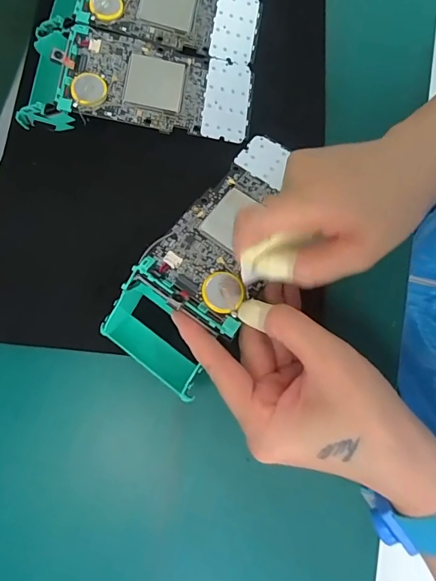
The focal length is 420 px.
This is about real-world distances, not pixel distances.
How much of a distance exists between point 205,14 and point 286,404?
0.28 m

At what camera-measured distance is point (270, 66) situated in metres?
0.30

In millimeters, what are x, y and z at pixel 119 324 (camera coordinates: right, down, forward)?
(-65, 20, 284)

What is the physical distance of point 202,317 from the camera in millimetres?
244

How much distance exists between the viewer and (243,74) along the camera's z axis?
297mm

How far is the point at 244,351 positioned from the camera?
0.806 ft

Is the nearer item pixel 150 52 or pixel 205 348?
pixel 205 348

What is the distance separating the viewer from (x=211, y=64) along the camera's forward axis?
0.953ft

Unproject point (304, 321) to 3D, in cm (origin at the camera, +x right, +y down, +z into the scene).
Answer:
(4.3, 1.3, 22.4)

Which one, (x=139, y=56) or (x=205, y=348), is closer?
(x=205, y=348)

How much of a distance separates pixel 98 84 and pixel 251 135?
11.5 cm

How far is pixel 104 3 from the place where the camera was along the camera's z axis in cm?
26.8

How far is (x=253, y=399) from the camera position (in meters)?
0.22

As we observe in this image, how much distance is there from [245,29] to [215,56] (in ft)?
0.12

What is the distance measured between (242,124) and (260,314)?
146 millimetres

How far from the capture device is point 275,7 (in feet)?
0.99

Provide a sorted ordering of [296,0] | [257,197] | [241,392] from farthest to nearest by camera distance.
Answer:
1. [296,0]
2. [257,197]
3. [241,392]

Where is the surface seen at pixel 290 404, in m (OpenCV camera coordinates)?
(0.034, 0.051, 0.216)

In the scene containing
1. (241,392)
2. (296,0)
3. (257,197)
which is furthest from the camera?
(296,0)

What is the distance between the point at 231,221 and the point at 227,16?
0.17 m

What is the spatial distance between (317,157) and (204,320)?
0.379 feet

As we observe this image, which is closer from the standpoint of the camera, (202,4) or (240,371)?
(240,371)

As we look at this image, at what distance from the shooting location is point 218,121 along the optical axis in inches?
11.34
